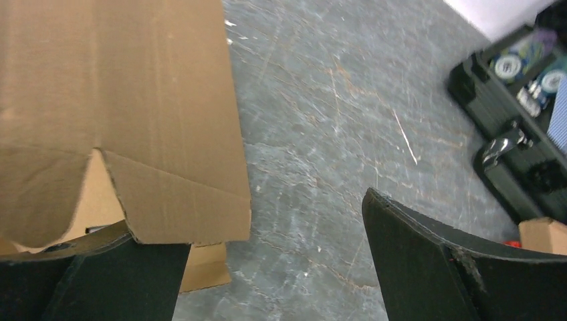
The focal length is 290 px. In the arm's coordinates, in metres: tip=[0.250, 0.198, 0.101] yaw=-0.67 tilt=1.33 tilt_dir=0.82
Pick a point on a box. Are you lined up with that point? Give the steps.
Box: at (542, 231)
Where the gripper would land if lowered vertically: (241, 228)
Gap right in the image ≈ 0.285 m
Gap up in the image ≈ 0.008 m
Image right, in the arm's axes = (cos(yaw), sin(yaw)) = (cos(-0.67), sin(-0.67)) = (0.784, -0.621)
Image up, in the arm's axes = (-sin(yaw), cos(yaw)) = (0.621, 0.784)
Move = gap right * image right + gap up * image up = 0.285 * (0.784, -0.621) + 0.008 * (0.621, 0.784) = (0.228, -0.171) m
Target = tip + move = (0.250, 0.198) + (0.228, -0.171) = (0.478, 0.027) m
Distance to move = sqrt(0.228^2 + (-0.171)^2) = 0.285 m
Lined up (within 0.02 m)? 0.285 >= 0.02, so no
